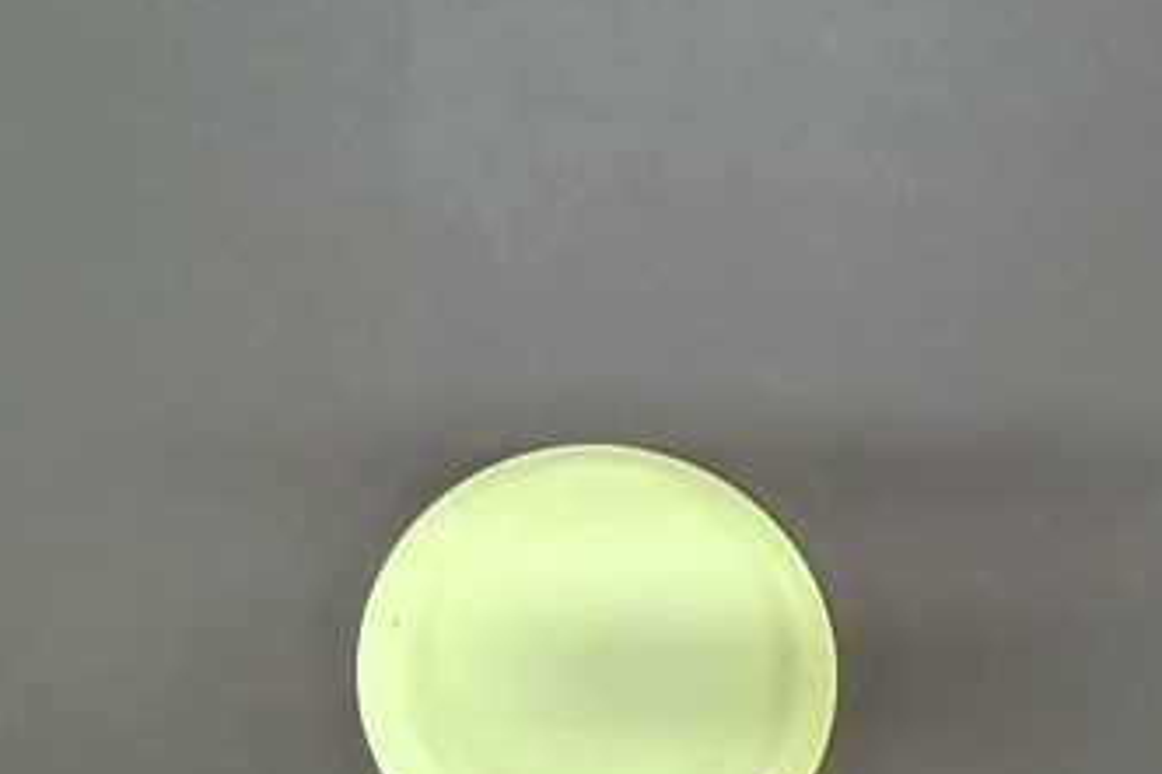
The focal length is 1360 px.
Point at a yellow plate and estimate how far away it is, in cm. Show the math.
Location: (600, 656)
Edge pixels: (358, 674), (834, 674)
Size in the image = 834 - 358 = 476 px
Actual size ≈ 18.4 cm
Distance from the camera = focal length · actual size / size in the image = 1360 · 18.4 / 476 = 52.6 cm
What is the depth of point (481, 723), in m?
0.54
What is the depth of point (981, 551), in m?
0.53
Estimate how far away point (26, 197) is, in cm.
51.2
